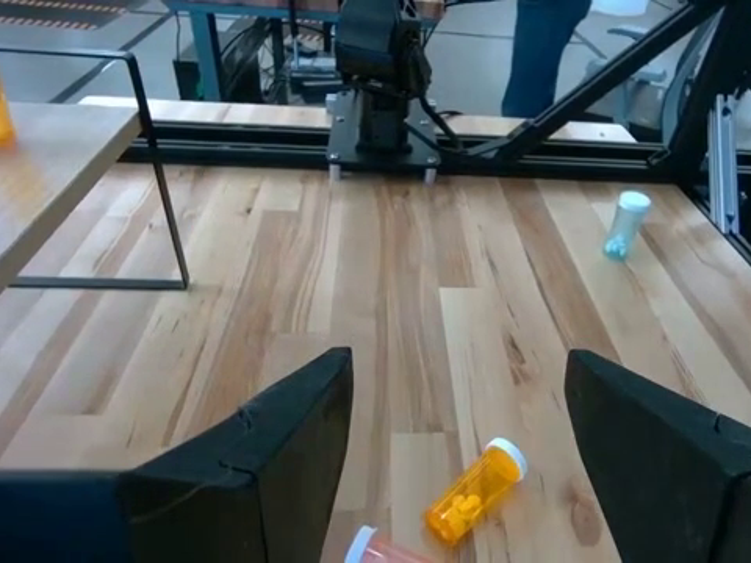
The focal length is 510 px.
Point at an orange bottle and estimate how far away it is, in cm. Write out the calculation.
Location: (474, 488)
Edge pixels: (459, 477), (494, 508)
Size in the image = sqrt((494 - 459)^2 + (508 - 477)^2) = 47 px
Actual size: about 2.6 cm
Distance from the camera = focal length * actual size / size in the image = 510 * 2.6 / 47 = 28.2 cm
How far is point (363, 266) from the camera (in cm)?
45.1
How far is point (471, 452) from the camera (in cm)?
31.6
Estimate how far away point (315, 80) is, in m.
2.467
